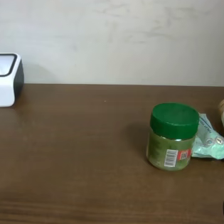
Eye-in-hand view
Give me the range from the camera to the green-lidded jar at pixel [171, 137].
Approximately 315 millimetres.

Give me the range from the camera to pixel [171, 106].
Approximately 348 millimetres.

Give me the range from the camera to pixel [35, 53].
Approximately 593 millimetres.

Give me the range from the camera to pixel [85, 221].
Approximately 273 millimetres.

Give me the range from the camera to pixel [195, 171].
Approximately 354 millimetres.

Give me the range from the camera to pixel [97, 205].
Approximately 294 millimetres.

